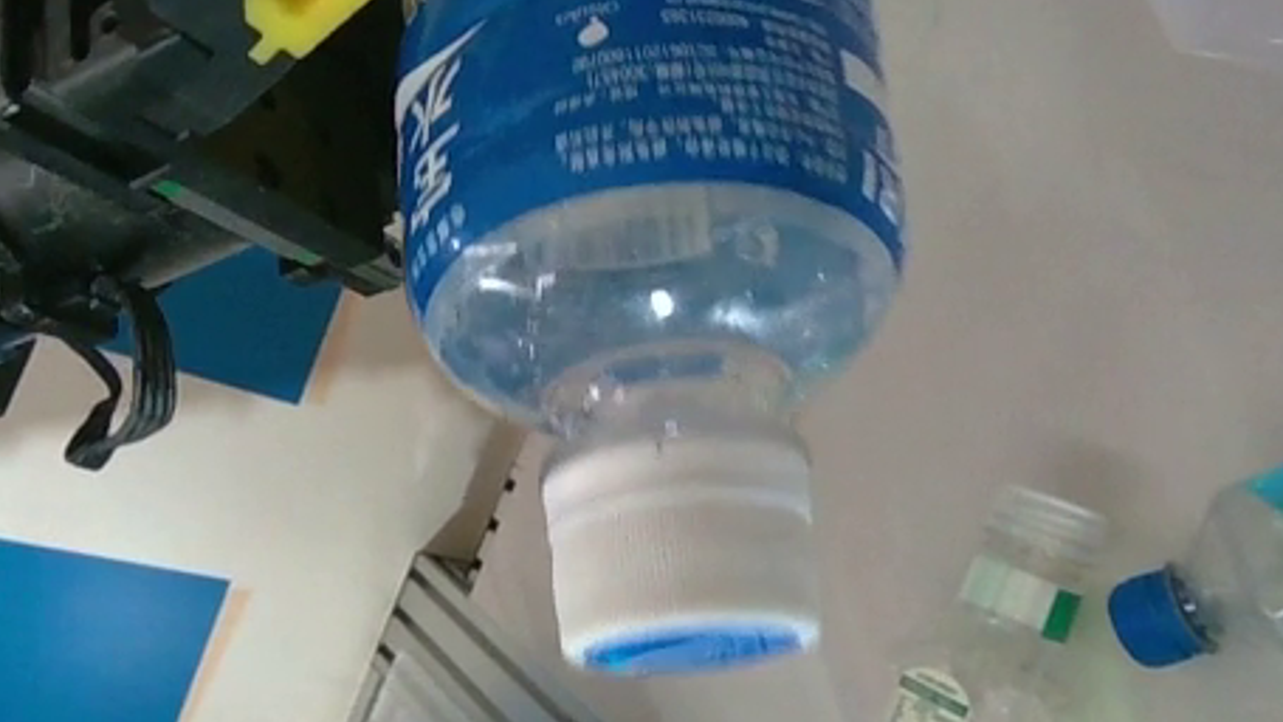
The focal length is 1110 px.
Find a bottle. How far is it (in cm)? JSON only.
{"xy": [649, 215], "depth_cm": 12.6}
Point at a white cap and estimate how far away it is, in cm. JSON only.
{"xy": [683, 554], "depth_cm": 12.5}
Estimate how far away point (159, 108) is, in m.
0.15
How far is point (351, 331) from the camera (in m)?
0.71
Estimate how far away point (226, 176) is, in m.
0.17
